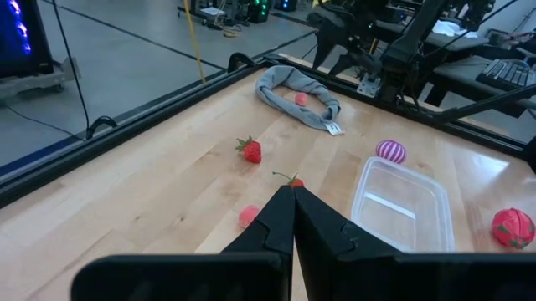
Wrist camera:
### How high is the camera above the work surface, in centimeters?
~28.5 centimetres

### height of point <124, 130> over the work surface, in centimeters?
~1.5 centimetres

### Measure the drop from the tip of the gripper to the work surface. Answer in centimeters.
~20.7 centimetres

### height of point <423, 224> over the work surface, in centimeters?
~0.0 centimetres

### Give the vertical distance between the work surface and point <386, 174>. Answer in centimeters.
~2.5 centimetres

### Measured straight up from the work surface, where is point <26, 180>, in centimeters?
~1.6 centimetres

